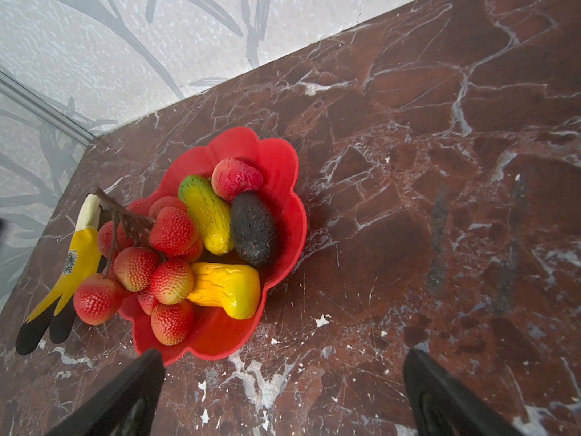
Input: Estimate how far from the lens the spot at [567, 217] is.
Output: About 18.5 cm from the camera.
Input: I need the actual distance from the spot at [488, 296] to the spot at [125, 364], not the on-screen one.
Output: It's about 38.7 cm.
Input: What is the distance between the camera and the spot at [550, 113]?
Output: Roughly 21.8 cm.
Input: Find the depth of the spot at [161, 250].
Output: Around 22.5 cm.
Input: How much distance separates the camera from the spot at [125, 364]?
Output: Approximately 29.8 cm.
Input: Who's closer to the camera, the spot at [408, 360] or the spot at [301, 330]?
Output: The closer one is the spot at [408, 360].
